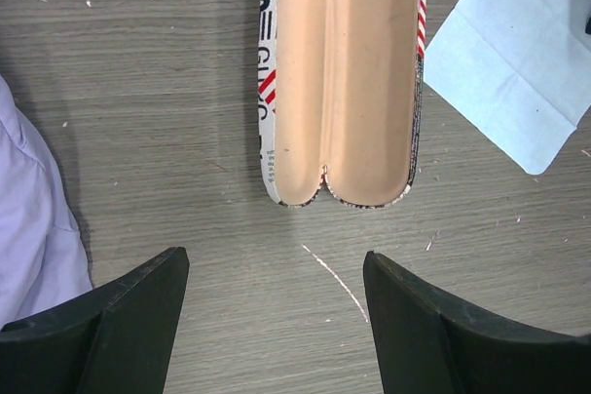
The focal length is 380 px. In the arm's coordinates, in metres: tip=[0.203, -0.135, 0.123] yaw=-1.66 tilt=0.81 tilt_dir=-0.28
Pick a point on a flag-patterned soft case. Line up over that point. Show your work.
Flag-patterned soft case: at (341, 49)
Spot straight below the gripper: (243, 224)
Gap right in the image ≈ 0.063 m
Gap up in the image ≈ 0.117 m
Image right, in the arm's axes = (cos(yaw), sin(yaw)) = (cos(-1.66), sin(-1.66)) = (-0.089, -0.996)
Image up, in the arm's axes = (-sin(yaw), cos(yaw)) = (0.996, -0.089)
Move = gap right * image right + gap up * image up = 0.063 * (-0.089, -0.996) + 0.117 * (0.996, -0.089) = (0.111, -0.073) m
Goal = tip + move = (0.203, -0.135) + (0.111, -0.073) = (0.314, -0.208) m
Length of the move = sqrt(0.111^2 + (-0.073)^2) = 0.133 m
Lined up before the move (within 0.02 m)? 0.133 >= 0.02, so no
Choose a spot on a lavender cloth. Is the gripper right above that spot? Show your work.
Lavender cloth: at (27, 258)
Spot straight below the gripper: (243, 224)
Gap right in the image ≈ -0.122 m
Gap up in the image ≈ -0.014 m
Image right, in the arm's axes = (cos(yaw), sin(yaw)) = (cos(-1.66), sin(-1.66)) = (-0.089, -0.996)
Image up, in the arm's axes = (-sin(yaw), cos(yaw)) = (0.996, -0.089)
Move = gap right * image right + gap up * image up = -0.122 * (-0.089, -0.996) + (-0.014) * (0.996, -0.089) = (-0.003, 0.123) m
Goal = tip + move = (0.203, -0.135) + (-0.003, 0.123) = (0.200, -0.012) m
Length of the move = sqrt((-0.003)^2 + 0.123^2) = 0.123 m
Lined up (within 0.02 m)? 0.123 >= 0.02, so no
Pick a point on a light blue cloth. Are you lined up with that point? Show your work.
Light blue cloth: at (507, 60)
Spot straight below the gripper: (243, 224)
Gap right in the image ≈ 0.193 m
Gap up in the image ≈ 0.120 m
Image right, in the arm's axes = (cos(yaw), sin(yaw)) = (cos(-1.66), sin(-1.66)) = (-0.089, -0.996)
Image up, in the arm's axes = (-sin(yaw), cos(yaw)) = (0.996, -0.089)
Move = gap right * image right + gap up * image up = 0.193 * (-0.089, -0.996) + 0.120 * (0.996, -0.089) = (0.102, -0.203) m
Goal = tip + move = (0.203, -0.135) + (0.102, -0.203) = (0.305, -0.338) m
Length of the move = sqrt(0.102^2 + (-0.203)^2) = 0.227 m
Lined up (within 0.02 m)? 0.227 >= 0.02, so no
